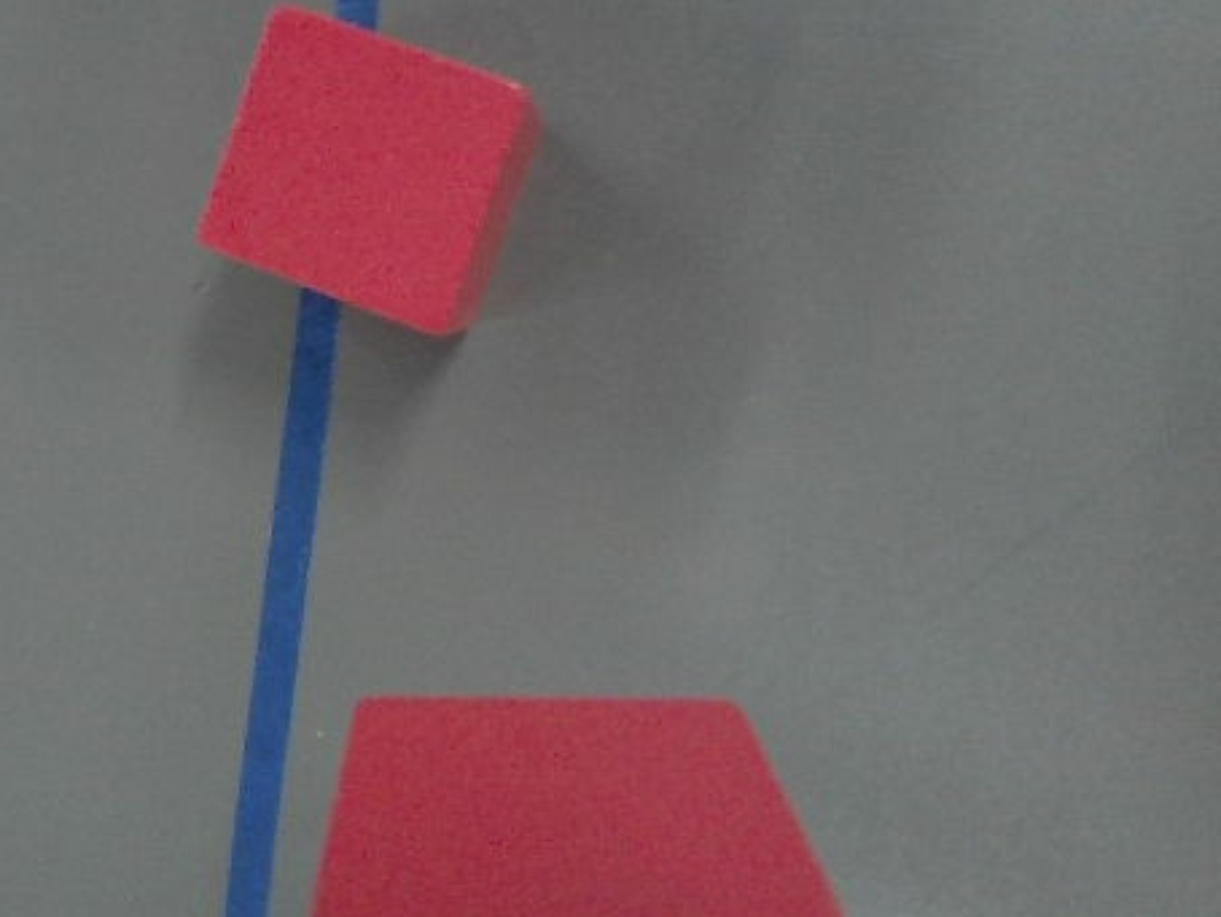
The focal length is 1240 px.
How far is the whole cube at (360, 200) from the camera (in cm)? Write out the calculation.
True size ≈ 4.8 cm
Endpoints: (327, 294), (414, 48)
Size in the image = sqrt((414 - 327)^2 + (294 - 48)^2) = 261 px
Distance from the camera = focal length * true size / size in the image = 1240 * 4.8 / 261 = 22.8 cm
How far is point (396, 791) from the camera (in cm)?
12.6
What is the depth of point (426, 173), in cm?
22.8
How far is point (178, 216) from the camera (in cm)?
28.7
